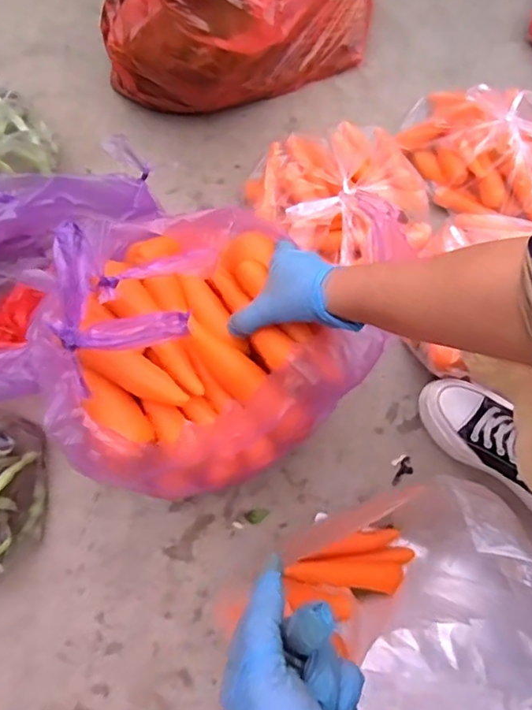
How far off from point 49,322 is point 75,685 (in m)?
0.495

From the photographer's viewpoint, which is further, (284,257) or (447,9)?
(447,9)

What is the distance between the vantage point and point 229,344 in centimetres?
53.0

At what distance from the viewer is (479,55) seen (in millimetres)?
920

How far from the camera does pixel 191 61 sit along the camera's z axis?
29.19 inches

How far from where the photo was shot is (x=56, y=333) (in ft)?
1.500

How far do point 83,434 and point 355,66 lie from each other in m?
0.758

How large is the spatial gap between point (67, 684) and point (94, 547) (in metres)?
0.145

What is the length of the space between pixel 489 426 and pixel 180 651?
17.74 inches

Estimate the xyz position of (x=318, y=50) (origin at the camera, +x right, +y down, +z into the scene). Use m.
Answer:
(0.087, -0.506, 0.901)

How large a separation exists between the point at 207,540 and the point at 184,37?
0.633 meters

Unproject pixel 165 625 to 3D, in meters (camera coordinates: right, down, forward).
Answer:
(-0.116, 0.316, 0.745)

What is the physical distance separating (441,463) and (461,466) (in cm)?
2.5

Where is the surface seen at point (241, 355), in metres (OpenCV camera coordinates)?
(-0.021, -0.002, 0.525)

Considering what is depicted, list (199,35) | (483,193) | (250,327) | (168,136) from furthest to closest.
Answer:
(168,136) → (483,193) → (199,35) → (250,327)

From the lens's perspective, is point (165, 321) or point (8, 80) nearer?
point (165, 321)

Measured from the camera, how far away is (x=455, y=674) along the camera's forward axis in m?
0.654

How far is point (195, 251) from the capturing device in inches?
19.20

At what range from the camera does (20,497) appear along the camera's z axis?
2.466ft

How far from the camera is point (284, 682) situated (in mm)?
275

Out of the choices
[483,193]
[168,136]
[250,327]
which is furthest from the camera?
[168,136]

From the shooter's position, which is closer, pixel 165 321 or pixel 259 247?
pixel 165 321

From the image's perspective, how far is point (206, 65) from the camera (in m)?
0.748
